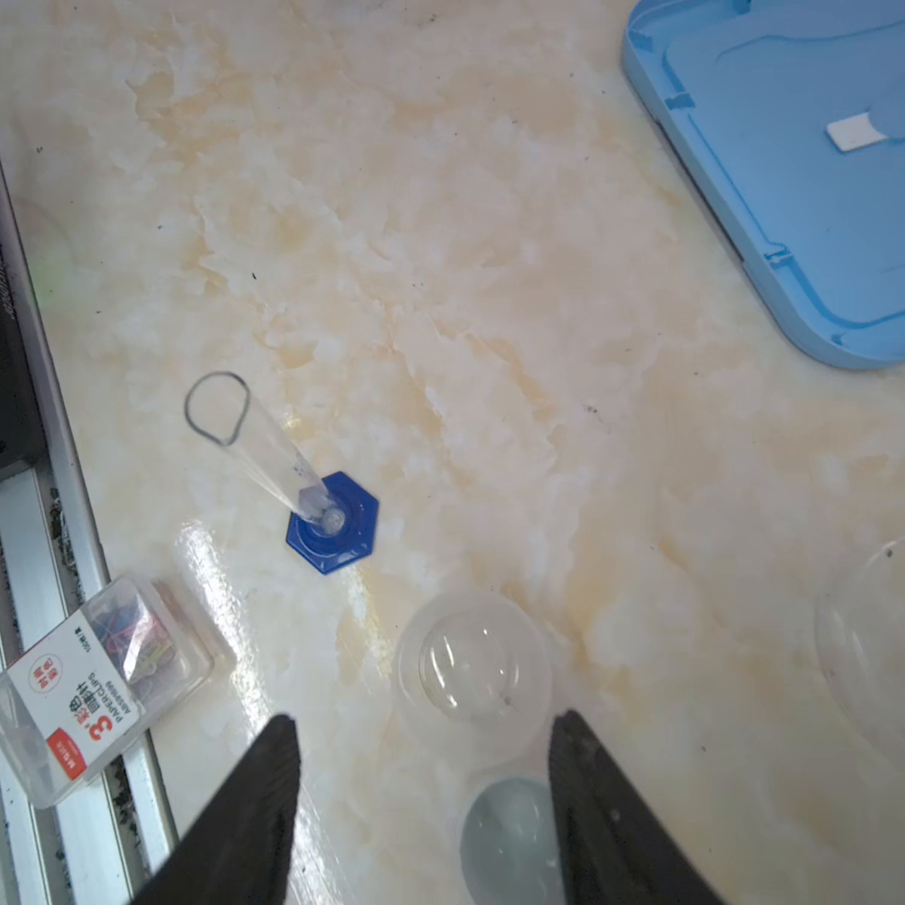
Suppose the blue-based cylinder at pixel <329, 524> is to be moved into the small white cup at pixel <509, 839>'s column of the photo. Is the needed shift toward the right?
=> yes
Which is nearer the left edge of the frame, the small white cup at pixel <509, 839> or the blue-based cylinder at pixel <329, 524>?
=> the blue-based cylinder
